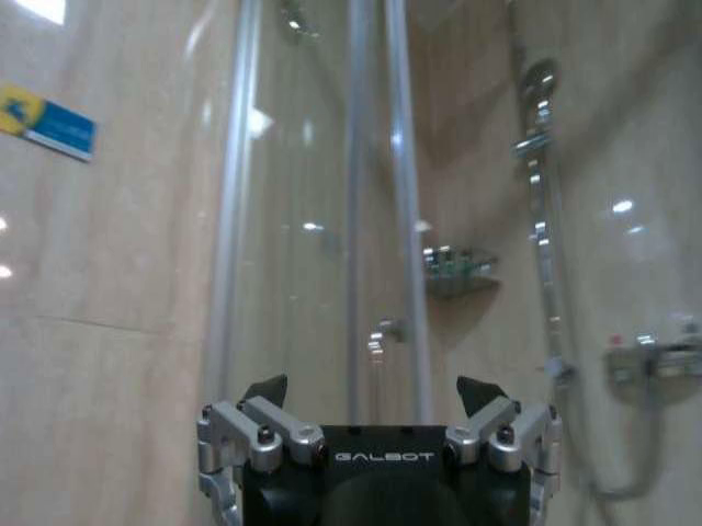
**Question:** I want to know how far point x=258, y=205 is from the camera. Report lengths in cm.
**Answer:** About 76.0 centimeters.

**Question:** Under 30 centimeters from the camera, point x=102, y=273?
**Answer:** no

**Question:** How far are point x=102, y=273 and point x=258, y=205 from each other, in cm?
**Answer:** That's roughly 29.6 centimeters.

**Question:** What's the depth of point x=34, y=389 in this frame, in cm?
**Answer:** That's 52.4 centimeters.

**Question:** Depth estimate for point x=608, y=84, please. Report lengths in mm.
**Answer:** 1014 millimeters from the camera.

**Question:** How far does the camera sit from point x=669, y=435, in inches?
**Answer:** About 31.5 inches from the camera.

